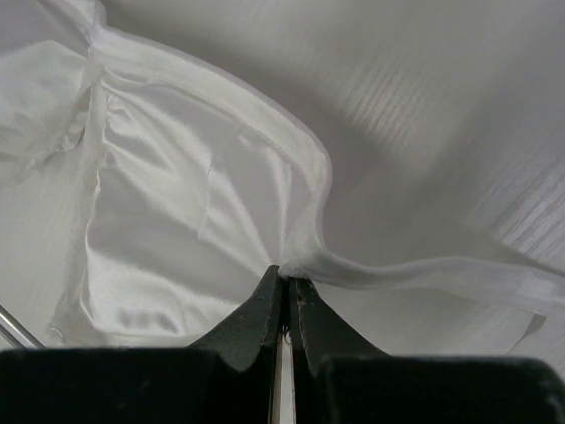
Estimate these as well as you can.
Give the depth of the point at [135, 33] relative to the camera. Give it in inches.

7.8in

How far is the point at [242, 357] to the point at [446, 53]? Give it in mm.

133mm

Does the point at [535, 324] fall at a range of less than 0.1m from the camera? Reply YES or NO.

NO

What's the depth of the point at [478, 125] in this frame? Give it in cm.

14.7cm

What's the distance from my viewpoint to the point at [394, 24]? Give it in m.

0.150m

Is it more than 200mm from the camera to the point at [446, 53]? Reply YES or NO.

NO

